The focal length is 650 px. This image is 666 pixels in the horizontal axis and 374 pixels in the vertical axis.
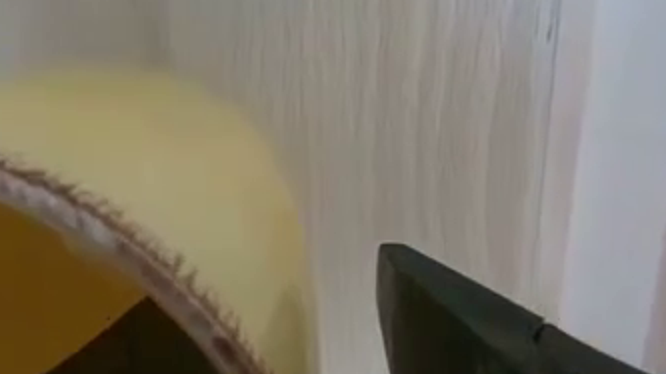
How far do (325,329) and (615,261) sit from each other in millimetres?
199

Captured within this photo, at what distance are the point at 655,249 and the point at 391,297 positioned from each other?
27.2 centimetres

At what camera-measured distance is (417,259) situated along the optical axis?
10.1cm

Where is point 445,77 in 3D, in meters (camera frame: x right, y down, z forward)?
(0.027, -0.028, 0.167)

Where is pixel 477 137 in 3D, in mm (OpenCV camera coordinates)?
(36, -13, 172)

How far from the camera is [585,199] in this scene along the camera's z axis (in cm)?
32.3

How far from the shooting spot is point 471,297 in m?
0.087

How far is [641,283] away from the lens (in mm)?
338

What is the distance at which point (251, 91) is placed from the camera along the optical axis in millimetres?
167

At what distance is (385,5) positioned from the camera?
16.1 cm

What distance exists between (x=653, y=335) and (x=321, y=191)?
0.245 metres

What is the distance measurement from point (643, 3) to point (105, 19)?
0.234 meters

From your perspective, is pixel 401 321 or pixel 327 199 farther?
pixel 327 199

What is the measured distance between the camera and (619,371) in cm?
6.9

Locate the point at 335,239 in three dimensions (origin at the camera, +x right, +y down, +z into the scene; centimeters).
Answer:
(0.0, 1.4, 18.0)

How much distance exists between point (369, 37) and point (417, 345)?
0.308 ft

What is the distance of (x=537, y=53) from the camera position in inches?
6.52

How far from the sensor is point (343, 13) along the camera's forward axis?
16.1 cm

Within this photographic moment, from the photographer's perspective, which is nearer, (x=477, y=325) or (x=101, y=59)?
(x=477, y=325)

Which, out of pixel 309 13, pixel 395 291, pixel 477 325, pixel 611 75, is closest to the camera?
pixel 477 325

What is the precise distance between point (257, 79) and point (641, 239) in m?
0.237

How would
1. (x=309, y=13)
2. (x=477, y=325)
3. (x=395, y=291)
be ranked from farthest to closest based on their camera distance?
(x=309, y=13)
(x=395, y=291)
(x=477, y=325)

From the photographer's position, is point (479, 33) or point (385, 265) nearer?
point (385, 265)
